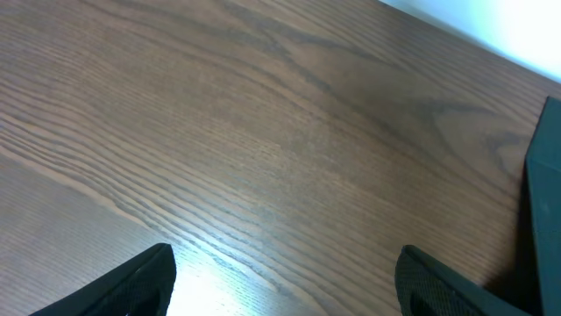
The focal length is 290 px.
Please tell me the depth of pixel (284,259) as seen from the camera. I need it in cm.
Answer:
Depth: 31.4 cm.
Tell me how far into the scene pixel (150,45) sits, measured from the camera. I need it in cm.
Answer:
33.4 cm or so.
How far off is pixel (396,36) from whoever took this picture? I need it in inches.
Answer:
The depth is 13.2 in.
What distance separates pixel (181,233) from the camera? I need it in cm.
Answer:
The depth is 31.6 cm.
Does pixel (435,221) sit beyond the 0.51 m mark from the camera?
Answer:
Nope
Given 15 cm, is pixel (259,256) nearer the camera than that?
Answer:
Nope
